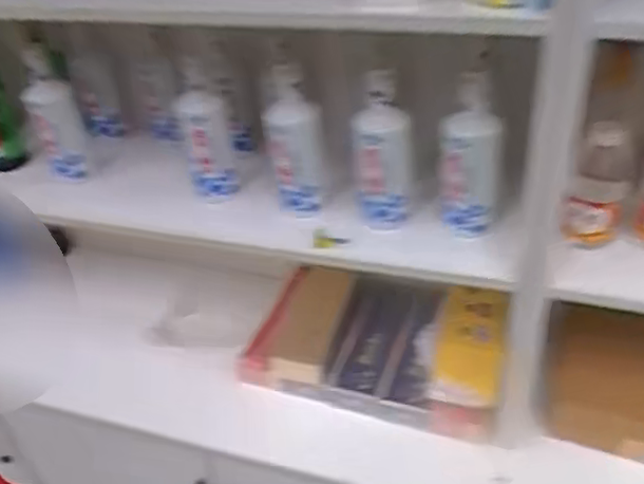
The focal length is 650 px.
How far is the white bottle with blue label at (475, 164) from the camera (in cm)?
88.9
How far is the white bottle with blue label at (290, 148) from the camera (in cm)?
98.8
